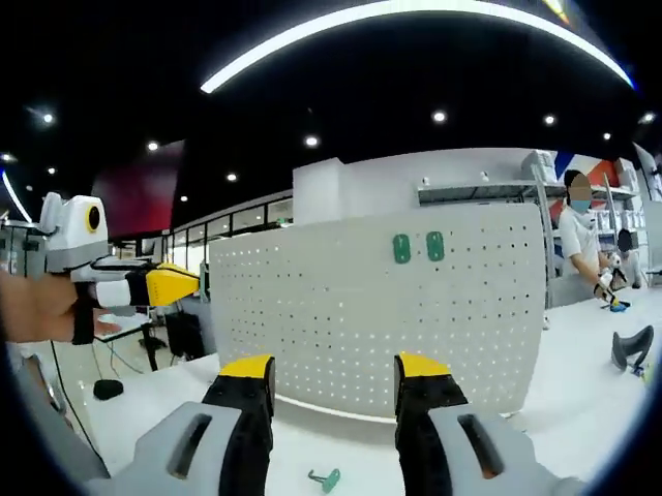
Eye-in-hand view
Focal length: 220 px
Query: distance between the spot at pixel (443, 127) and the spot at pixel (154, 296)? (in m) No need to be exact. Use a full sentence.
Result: The actual distance between the spot at pixel (443, 127) and the spot at pixel (154, 296) is close to 3.36m.
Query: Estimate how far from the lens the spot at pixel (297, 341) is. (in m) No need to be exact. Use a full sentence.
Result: The image puts the spot at pixel (297, 341) at a depth of 0.39m.
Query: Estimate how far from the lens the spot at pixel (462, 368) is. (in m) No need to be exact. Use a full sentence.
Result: The estimated depth of the spot at pixel (462, 368) from the camera is 0.27m.
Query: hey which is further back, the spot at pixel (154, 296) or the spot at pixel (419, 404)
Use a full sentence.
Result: Of the spot at pixel (154, 296) and the spot at pixel (419, 404), the one sitting further away is the spot at pixel (154, 296).
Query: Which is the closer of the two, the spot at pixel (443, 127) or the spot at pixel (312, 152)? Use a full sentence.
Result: Comparing the spot at pixel (443, 127) with the spot at pixel (312, 152), the nearer to the camera is the spot at pixel (443, 127).
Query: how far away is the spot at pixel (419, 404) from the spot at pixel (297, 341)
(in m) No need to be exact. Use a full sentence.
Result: The straight-line distance between the spot at pixel (297, 341) and the spot at pixel (419, 404) is 0.36m.
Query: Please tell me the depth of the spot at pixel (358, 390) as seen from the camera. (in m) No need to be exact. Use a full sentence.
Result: The image puts the spot at pixel (358, 390) at a depth of 0.34m.
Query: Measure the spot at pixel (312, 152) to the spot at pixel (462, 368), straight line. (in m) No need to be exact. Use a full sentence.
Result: The Euclidean distance from the spot at pixel (312, 152) to the spot at pixel (462, 368) measures 3.62m.
